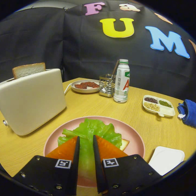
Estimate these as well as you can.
Using depth, how far is point <160, 115> from the smooth pink plate at <135, 138>? A rough figure will do. Spell it out.
seventeen centimetres
The smooth pink plate at <135, 138> is further than point <68, 156> by how much? A rough figure will do. Spell it out.
ten centimetres
Hey, which is nearer the camera, point <163, 108> or point <73, 50>?
point <163, 108>
Which has the lower depth value, point <135, 157> or point <22, 49>?
point <135, 157>
Compared with point <160, 115>, is point <134, 87> closer to the camera?
nope
